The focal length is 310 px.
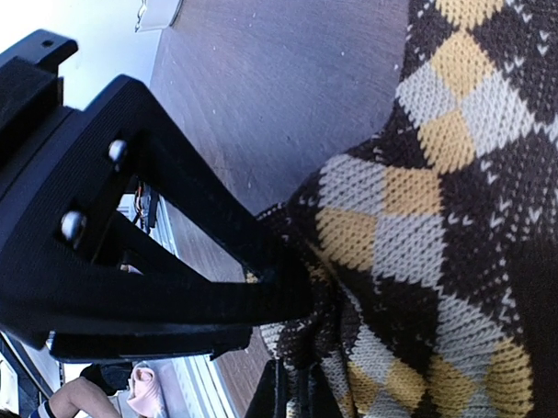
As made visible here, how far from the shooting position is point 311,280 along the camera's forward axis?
0.089 metres

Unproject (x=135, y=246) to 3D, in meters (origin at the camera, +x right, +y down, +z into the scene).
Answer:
(-0.057, 0.015, 0.115)

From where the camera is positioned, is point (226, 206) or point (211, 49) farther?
point (211, 49)

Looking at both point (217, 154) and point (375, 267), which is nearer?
point (375, 267)

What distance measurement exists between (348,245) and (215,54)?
0.171m

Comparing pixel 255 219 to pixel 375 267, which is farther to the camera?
pixel 255 219

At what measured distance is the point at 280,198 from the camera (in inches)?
4.59

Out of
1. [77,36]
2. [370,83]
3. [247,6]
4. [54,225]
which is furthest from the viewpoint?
[77,36]

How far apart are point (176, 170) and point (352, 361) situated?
6.9 cm

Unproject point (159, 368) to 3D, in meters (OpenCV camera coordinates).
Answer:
(-0.183, 0.243, 0.409)

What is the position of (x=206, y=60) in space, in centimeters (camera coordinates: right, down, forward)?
(-5.2, -10.5, 20.0)

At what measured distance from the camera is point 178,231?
259 mm

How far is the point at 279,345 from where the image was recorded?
8.4 centimetres

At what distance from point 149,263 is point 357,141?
90mm

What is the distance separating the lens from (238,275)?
154mm

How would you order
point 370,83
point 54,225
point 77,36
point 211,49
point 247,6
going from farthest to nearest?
point 77,36
point 211,49
point 247,6
point 370,83
point 54,225

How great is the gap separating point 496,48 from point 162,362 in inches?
17.97

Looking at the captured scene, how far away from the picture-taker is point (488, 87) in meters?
0.045

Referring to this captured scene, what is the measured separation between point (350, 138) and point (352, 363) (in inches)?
2.47

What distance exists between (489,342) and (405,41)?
69 mm

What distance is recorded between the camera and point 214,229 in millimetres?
83

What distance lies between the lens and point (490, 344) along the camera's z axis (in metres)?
0.044

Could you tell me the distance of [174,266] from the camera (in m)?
0.119
